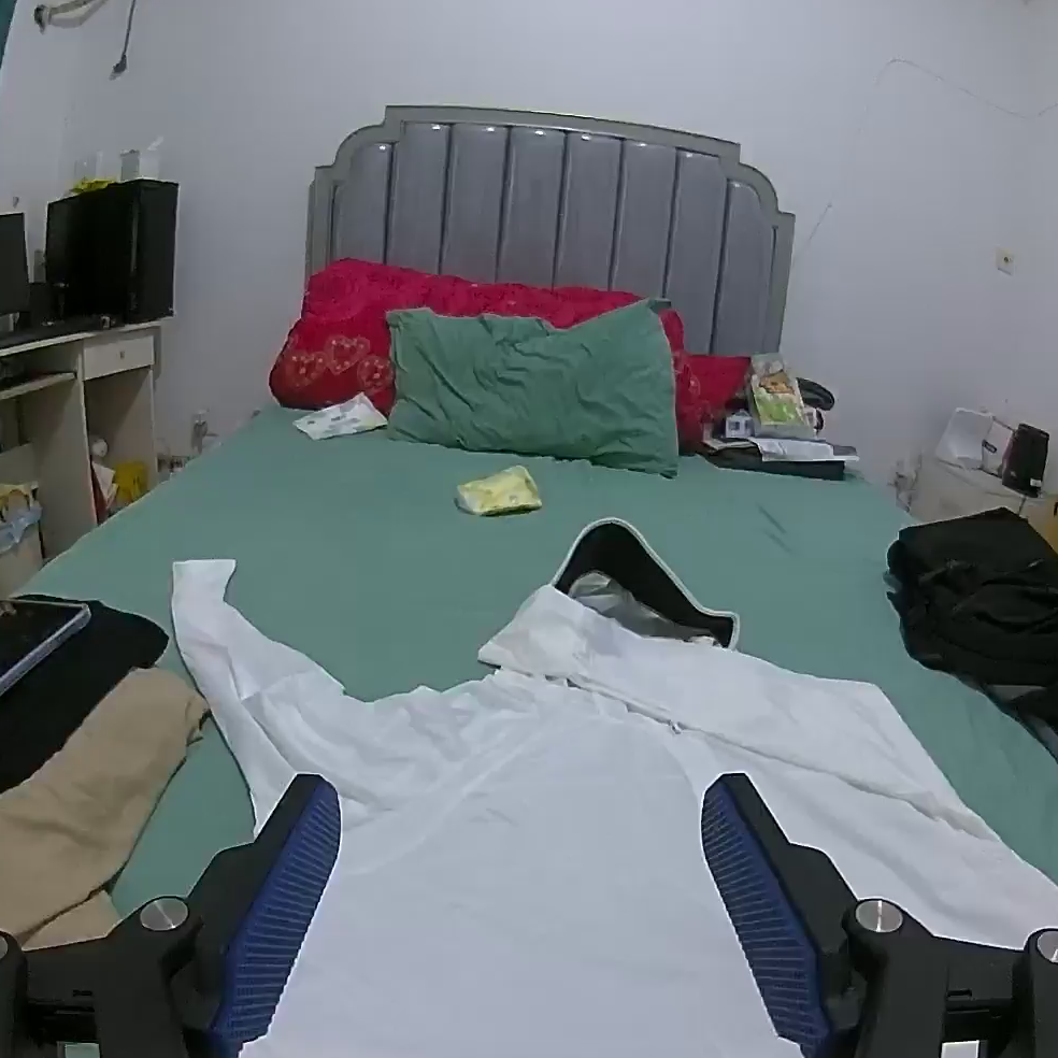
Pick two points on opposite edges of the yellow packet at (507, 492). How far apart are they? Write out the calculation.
Physical size ≈ 11.9 cm
Endpoints: (462, 508), (535, 484)
Size in pixels = √((535 − 462)² + (508 − 484)²) = 77 px
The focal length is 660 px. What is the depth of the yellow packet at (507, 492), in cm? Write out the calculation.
Depth = focal length × physical size / size in pixels = 660 × 11.9 / 77 = 102.0 cm
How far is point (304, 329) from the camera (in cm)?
147.4
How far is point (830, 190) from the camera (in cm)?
168.9
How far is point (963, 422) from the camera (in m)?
1.995
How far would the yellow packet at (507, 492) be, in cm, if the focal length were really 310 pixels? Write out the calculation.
Depth = focal length × physical size / size in pixels = 310 × 11.9 / 77 = 47.9 cm
